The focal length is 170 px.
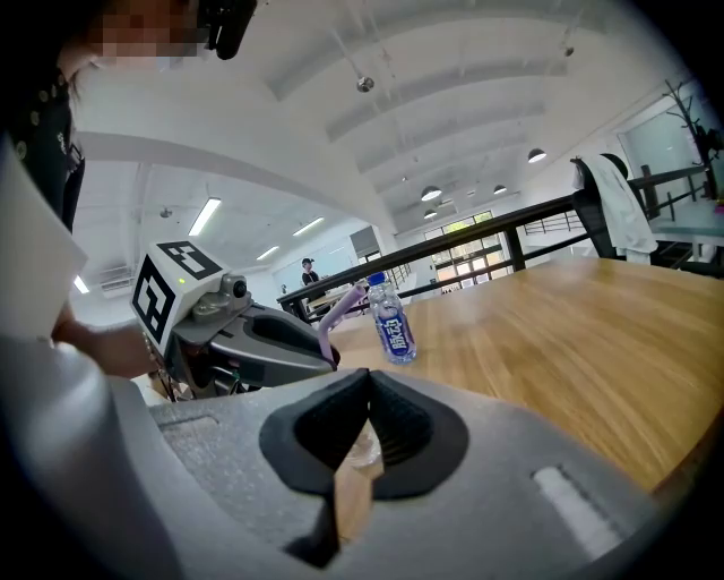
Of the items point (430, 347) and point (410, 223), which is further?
point (410, 223)

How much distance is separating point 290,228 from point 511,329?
6.328m

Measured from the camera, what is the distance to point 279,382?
0.379ft

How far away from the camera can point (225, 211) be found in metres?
3.374

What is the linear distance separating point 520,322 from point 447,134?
5207mm

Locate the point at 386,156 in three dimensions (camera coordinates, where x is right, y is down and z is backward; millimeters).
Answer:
(594, -3427, -3911)

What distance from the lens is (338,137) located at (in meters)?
2.809

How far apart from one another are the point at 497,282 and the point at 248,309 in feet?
2.713

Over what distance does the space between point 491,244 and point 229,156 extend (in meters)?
8.607

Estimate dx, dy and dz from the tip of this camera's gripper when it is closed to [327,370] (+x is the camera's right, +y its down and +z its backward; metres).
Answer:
(-0.023, 0.016, -0.023)

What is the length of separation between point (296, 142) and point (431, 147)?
3749 mm

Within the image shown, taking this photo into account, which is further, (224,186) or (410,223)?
(410,223)

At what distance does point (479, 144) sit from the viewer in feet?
11.750

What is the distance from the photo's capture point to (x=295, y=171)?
1.718 metres

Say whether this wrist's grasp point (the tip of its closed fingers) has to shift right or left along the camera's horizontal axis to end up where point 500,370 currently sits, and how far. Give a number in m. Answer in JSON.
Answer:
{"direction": "right", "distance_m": 0.235}

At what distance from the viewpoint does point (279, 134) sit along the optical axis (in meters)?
1.532

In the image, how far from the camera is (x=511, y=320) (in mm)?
338

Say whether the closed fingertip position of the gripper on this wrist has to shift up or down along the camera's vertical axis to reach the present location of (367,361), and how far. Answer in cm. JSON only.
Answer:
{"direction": "down", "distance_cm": 14.9}

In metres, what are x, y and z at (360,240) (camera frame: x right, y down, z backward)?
(-0.127, -1.584, -5.882)

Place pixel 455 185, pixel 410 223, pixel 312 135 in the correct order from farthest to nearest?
pixel 410 223
pixel 455 185
pixel 312 135

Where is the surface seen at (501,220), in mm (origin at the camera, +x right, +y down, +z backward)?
(683, -325, -686)

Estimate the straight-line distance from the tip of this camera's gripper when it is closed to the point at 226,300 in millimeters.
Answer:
129

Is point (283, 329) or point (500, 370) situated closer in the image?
point (283, 329)

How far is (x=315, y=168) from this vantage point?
2.134 meters

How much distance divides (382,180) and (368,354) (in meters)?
5.612

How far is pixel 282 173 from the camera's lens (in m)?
1.510

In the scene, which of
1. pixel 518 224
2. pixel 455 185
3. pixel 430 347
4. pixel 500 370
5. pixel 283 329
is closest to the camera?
pixel 283 329
